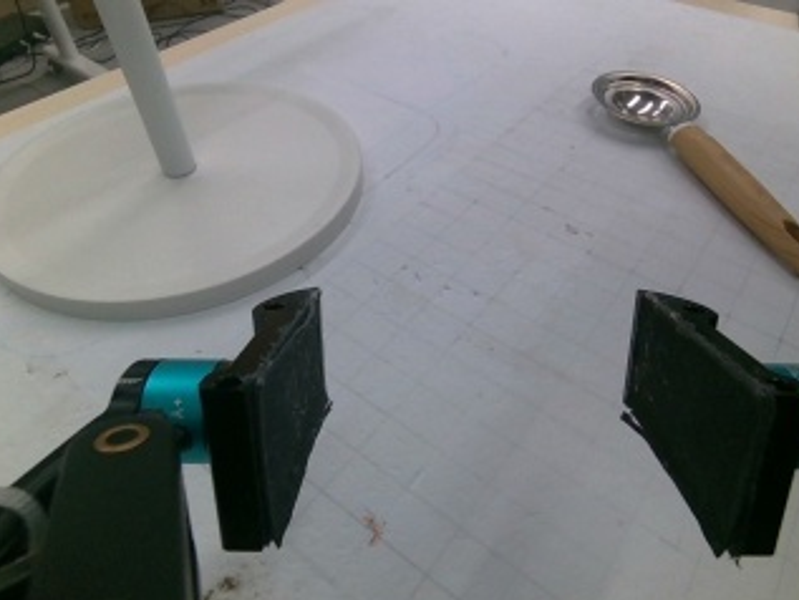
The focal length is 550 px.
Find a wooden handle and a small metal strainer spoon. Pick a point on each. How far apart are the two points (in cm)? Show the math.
Wooden handle: at (739, 192), depth ~ 29.8 cm
Small metal strainer spoon: at (643, 99), depth ~ 37.9 cm
Difference in the image plane ~ 8.3 cm
Depth difference = 37.9 - 29.8 = 8.1 cm
Total distance = sqrt(difference in the image plane**2 + depth difference**2) = sqrt(8.3**2 + 8.1**2) = 11.6 cm
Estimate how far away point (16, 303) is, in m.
0.259
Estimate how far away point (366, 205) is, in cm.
31.1
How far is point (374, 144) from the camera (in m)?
0.353
